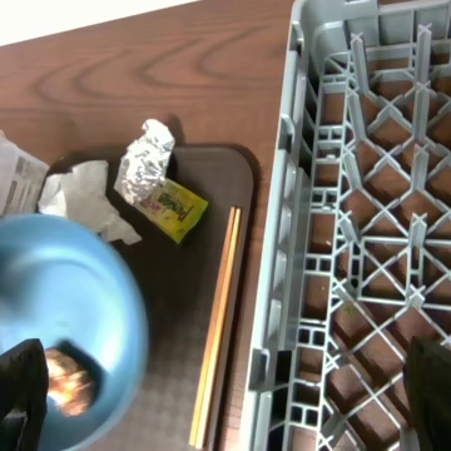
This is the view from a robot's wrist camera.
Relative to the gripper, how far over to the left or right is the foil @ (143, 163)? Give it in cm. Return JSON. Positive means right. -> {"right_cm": -10.4}
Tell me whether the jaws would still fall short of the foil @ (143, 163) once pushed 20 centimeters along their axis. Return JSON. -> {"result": true}
